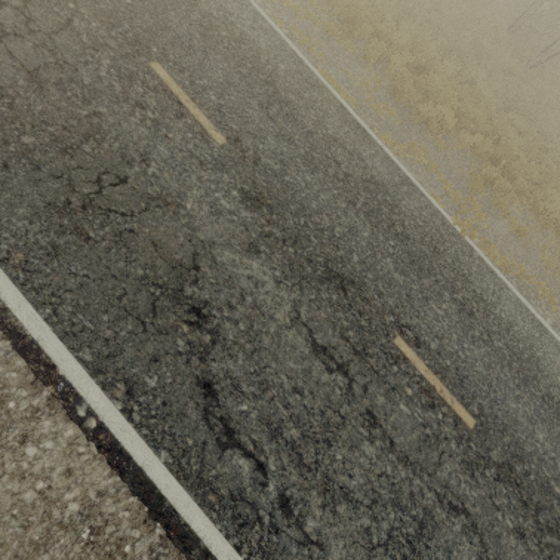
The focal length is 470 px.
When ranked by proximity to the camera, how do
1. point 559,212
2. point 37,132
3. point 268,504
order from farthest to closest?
point 559,212 > point 37,132 > point 268,504

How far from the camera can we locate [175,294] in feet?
20.0

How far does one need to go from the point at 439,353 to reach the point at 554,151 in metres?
10.3

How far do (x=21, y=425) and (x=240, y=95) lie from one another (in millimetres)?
5817

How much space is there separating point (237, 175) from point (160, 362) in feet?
10.0

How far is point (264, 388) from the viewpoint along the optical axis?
20.1 ft

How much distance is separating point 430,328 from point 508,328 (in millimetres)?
2189

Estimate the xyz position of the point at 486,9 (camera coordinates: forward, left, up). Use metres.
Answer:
(17.74, -8.63, 11.27)

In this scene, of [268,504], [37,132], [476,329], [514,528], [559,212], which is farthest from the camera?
[559,212]

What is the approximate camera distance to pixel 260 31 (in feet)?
30.5

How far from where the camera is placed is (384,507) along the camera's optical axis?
6.26 metres

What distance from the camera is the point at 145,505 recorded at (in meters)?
5.26

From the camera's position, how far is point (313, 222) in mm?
7623

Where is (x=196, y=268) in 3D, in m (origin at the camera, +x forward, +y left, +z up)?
(6.34, 1.07, 0.19)

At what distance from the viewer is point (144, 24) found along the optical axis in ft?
25.2

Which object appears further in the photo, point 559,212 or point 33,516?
point 559,212

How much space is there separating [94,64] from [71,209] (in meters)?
2.52

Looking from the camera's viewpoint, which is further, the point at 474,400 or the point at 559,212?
the point at 559,212

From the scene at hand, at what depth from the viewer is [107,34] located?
720 cm

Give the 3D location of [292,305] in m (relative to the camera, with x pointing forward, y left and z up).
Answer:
(6.79, -0.20, -0.32)

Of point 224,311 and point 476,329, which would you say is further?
point 476,329

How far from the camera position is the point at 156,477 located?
5.30 metres

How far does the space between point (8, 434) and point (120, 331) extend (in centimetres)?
135
